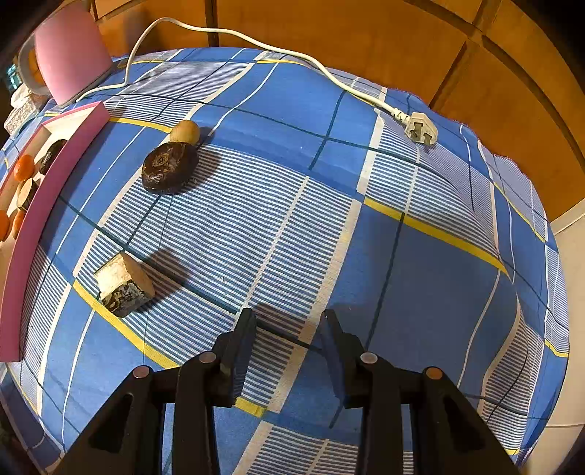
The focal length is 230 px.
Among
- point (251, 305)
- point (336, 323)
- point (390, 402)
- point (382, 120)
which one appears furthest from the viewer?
point (382, 120)

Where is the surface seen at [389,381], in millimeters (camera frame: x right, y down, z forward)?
(34, 43, 62)

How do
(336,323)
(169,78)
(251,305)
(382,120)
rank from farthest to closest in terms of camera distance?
1. (169,78)
2. (382,120)
3. (251,305)
4. (336,323)

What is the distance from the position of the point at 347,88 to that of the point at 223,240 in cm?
22.0

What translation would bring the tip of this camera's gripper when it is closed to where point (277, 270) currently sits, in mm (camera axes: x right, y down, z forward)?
(-7, -28, 3)

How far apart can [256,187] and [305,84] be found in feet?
0.460

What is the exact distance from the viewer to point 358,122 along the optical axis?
0.164 metres

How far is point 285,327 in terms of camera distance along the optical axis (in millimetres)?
121

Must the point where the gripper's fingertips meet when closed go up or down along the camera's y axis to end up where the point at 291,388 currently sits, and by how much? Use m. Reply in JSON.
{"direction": "down", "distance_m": 0.037}

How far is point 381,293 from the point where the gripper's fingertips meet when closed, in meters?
0.059

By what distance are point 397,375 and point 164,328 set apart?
4.78 inches

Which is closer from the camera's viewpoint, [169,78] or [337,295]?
[337,295]

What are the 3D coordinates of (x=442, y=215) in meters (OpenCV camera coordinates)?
(0.118, -0.030, 0.140)

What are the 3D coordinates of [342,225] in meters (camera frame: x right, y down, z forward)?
(0.036, -0.020, 0.146)

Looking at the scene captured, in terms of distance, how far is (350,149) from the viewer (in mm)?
165

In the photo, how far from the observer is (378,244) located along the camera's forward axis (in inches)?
5.65

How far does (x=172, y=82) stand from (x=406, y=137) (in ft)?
0.921

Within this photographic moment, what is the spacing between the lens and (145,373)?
62 mm

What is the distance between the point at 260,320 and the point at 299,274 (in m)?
0.035

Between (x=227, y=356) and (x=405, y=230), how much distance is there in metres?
0.141

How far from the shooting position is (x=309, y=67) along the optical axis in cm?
19.7

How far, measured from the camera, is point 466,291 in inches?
5.06

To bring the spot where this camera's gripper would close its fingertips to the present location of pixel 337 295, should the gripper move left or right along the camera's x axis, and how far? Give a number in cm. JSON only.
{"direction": "right", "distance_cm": 2.8}

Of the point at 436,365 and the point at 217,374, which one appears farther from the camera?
the point at 436,365

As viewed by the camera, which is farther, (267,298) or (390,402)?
(267,298)

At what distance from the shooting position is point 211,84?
0.195m

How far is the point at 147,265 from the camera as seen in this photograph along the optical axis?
12.5 cm
